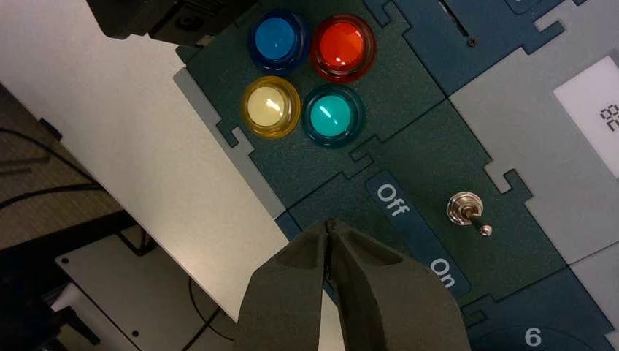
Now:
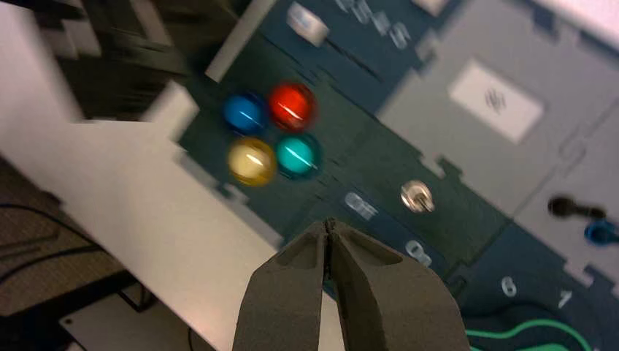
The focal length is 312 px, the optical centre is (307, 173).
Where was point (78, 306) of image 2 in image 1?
[75, 244]
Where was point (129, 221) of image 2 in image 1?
[141, 169]
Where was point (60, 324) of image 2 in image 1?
[56, 263]
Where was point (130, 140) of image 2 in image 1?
[147, 70]
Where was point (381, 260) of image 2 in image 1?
on the gripper
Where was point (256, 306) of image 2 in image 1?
on the gripper
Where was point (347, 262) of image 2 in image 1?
on the gripper
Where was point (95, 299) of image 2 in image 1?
[93, 239]
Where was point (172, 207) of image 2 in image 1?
[194, 159]
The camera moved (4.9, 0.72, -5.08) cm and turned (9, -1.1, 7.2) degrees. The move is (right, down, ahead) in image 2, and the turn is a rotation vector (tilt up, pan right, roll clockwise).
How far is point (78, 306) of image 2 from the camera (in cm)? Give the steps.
In image 1: (75, 244)
Lens distortion: small
Without the rotation = (75, 244) rotated by (-9, 1.1, -7.2) degrees = (85, 327)
Shift in y = 327 - 306 = 21 px
Pixels from centre = 327 - 173 = 154 px
Depth = (focal length · move down - pixels from centre · move ahead) / shift = (312 · 0.72 - 154 · (-5.08)) / 21 = (224.64 - (-782.32)) / 21 = 1006.96 / 21 = 48.0 cm
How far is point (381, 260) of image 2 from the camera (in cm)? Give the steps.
In image 1: it moves with the camera, so can't triangulate
Depth ≈ 9.2 cm
